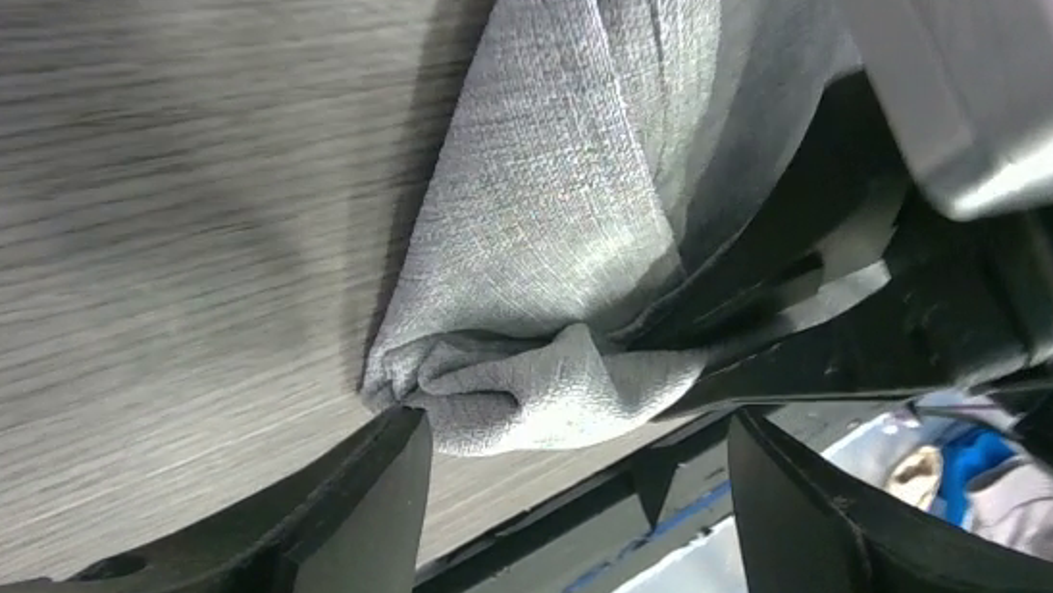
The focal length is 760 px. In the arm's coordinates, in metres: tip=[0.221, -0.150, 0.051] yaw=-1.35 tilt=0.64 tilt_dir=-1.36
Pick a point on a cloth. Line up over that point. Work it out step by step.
Cloth: pixel (663, 47)
Going straight down, the gripper lands at: (481, 312)
Error right in the image ≈ 0.036 m
Error up in the image ≈ 0.057 m
Image right, in the arm's axes = (cos(yaw), sin(yaw)) = (cos(-1.35), sin(-1.35)) = (0.219, -0.976)
Image up, in the arm's axes = (-sin(yaw), cos(yaw)) = (0.976, 0.219)
Move = error right · image right + error up · image up = 0.036 · (0.219, -0.976) + 0.057 · (0.976, 0.219) = (0.064, -0.023) m
Goal = tip + move = (0.221, -0.150) + (0.064, -0.023) = (0.285, -0.173) m
Length of the move = √(0.064² + (-0.023)²) = 0.068 m
Lined up to begin with (within 0.02 m)? 0.068 ≥ 0.02, so no
